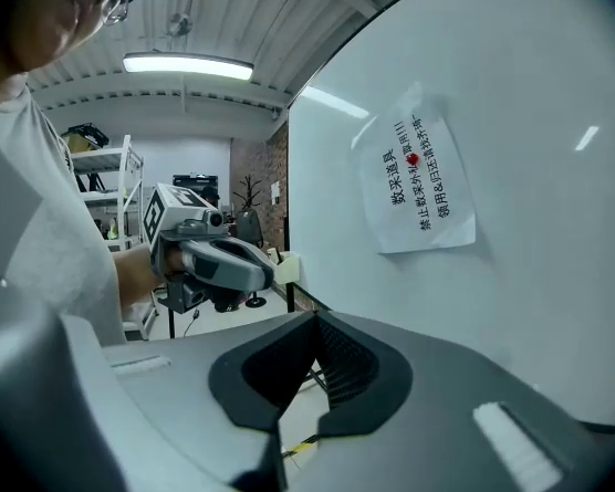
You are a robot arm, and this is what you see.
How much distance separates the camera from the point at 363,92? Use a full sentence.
The estimated depth of the point at 363,92 from the camera is 28.8 cm.
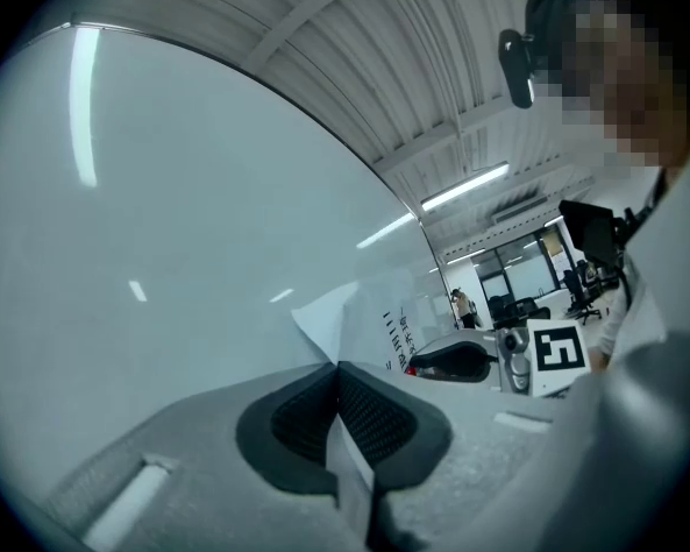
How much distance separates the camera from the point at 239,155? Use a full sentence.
The estimated depth of the point at 239,155 from the camera is 10.7 cm.
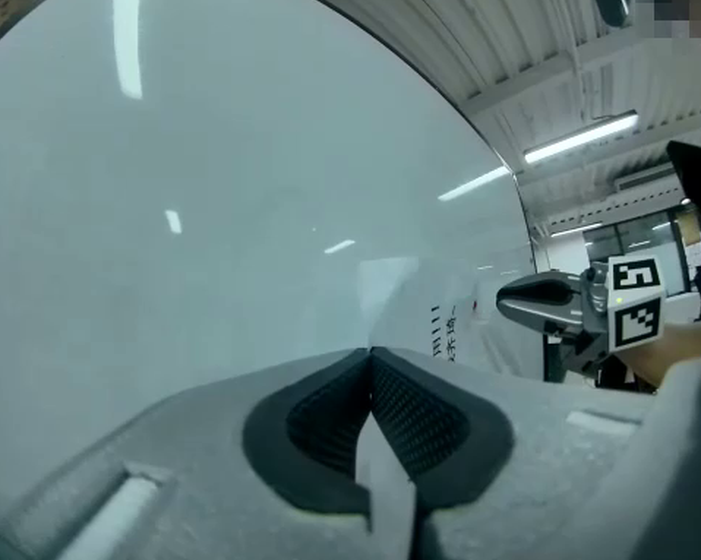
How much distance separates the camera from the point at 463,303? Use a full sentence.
The estimated depth of the point at 463,303 from the camera is 28.0 cm.
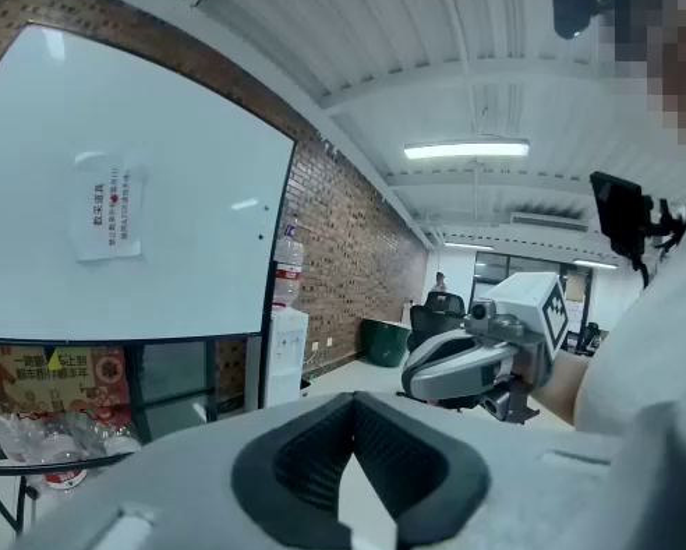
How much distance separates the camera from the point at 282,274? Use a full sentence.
The estimated depth of the point at 282,274 from the camera is 123.8 cm.
